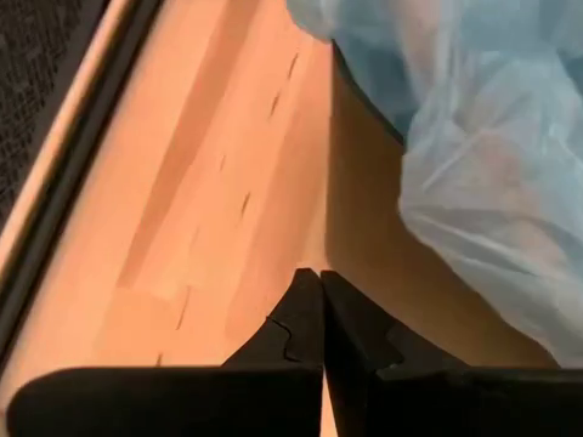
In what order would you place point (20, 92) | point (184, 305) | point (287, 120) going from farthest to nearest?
point (20, 92) → point (287, 120) → point (184, 305)

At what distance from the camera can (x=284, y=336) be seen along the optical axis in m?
0.07

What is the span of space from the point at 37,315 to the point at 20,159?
1.017 ft

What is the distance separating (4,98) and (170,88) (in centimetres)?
34.0

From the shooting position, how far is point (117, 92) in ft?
1.08

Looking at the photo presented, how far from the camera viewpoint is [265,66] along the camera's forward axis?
1.151 ft

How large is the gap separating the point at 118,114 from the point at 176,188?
8.3 cm

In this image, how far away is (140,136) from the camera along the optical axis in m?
0.33

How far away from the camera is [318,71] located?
1.161 feet

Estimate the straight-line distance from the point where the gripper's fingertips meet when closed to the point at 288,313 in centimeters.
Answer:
3.4

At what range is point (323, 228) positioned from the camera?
0.32 m

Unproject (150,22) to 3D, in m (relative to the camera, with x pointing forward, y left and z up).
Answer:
(0.351, 0.127, 0.176)

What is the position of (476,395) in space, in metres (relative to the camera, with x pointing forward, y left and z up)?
(0.036, -0.017, -0.016)

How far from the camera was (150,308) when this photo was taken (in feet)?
0.96

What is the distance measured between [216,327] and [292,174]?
13.5 cm

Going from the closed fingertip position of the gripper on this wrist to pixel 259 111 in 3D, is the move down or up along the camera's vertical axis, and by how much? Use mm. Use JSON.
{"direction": "up", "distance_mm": 112}

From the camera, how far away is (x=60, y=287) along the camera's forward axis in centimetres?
29.1

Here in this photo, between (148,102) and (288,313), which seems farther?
(148,102)

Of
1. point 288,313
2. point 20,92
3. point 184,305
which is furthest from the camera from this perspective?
point 20,92

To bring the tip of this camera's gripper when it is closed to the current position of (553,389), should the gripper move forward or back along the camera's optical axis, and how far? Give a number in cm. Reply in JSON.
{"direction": "back", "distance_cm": 7.4}

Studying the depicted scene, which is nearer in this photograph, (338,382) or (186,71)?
(338,382)

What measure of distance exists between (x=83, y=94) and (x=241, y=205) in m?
0.16

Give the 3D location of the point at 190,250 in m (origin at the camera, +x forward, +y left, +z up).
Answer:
(0.306, 0.079, -0.025)

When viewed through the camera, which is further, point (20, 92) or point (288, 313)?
point (20, 92)

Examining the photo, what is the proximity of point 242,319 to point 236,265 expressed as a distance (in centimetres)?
4.2

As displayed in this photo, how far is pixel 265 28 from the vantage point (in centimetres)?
36.1

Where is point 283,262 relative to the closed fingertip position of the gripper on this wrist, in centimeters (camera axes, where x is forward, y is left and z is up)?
(20.0, 1.6, -1.5)
